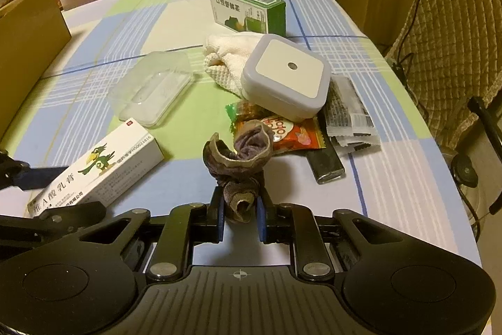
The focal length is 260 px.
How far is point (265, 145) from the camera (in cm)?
13.5
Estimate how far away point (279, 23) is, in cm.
28.7
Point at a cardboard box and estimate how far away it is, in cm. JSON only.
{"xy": [239, 8], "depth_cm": 29.7}
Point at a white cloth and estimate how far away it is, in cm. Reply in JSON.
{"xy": [225, 54], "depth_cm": 23.1}
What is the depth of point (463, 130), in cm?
47.9
